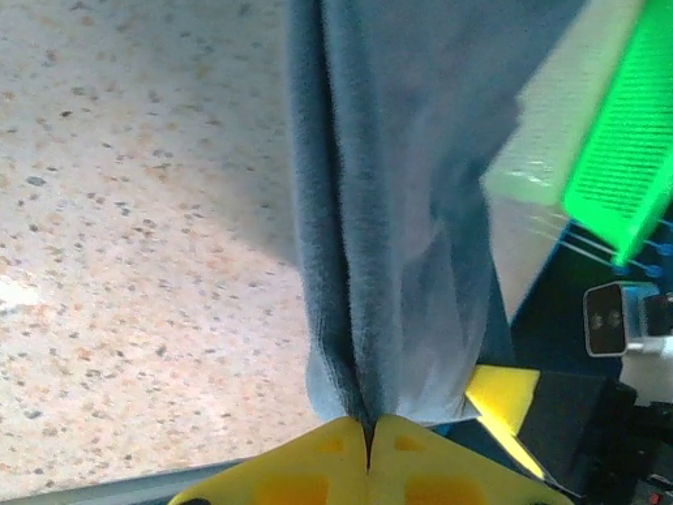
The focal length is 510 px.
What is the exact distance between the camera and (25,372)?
16.5 centimetres

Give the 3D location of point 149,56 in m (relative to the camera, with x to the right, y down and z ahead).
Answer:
(-0.054, -0.056, 0.148)

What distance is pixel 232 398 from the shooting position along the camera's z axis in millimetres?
262

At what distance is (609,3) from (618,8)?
1.33 inches

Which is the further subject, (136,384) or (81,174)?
(136,384)

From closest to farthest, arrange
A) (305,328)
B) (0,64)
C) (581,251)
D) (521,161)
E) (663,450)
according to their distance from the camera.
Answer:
(0,64)
(663,450)
(305,328)
(521,161)
(581,251)

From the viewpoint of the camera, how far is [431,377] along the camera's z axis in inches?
8.76

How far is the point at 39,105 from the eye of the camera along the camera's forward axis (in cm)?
13.3

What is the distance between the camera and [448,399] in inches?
9.61

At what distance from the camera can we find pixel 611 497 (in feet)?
0.751

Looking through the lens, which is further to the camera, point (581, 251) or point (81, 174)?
point (581, 251)

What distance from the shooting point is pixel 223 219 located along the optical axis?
201 mm

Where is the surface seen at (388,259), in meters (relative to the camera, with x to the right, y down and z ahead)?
(0.011, 0.001, 0.110)

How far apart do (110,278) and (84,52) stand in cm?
7.3

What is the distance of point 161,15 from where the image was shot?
0.145m

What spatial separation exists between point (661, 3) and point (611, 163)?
6.38 inches

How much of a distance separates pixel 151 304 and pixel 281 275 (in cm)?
6.9

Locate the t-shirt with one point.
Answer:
(388, 182)
